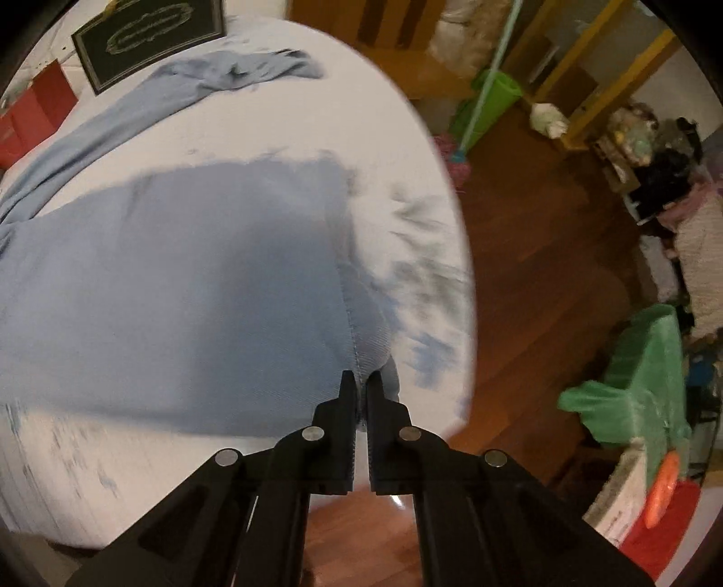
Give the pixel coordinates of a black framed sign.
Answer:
(149, 35)

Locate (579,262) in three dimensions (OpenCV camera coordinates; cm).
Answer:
(135.1, -25.7, 128.7)

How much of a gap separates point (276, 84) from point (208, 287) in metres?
0.290

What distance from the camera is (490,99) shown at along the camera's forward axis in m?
0.791

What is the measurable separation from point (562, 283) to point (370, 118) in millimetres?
1452

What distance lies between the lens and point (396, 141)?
0.879ft

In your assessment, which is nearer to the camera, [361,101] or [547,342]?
[361,101]

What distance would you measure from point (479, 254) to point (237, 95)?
3.676 feet

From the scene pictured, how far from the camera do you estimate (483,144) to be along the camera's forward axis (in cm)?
106.5

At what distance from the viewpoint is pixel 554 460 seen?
3.283 feet

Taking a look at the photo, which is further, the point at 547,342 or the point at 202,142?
the point at 547,342

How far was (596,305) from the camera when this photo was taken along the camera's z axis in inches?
49.26

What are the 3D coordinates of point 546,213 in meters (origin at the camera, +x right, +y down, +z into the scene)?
(1.123, -0.543, 1.311)

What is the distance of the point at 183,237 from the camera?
0.604 ft

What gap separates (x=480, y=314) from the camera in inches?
42.31

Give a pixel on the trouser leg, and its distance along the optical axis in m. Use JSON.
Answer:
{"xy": [190, 280], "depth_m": 0.176}

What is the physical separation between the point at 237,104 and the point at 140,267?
0.231m

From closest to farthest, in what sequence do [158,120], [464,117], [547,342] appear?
[158,120] < [464,117] < [547,342]

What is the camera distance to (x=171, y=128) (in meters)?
0.231
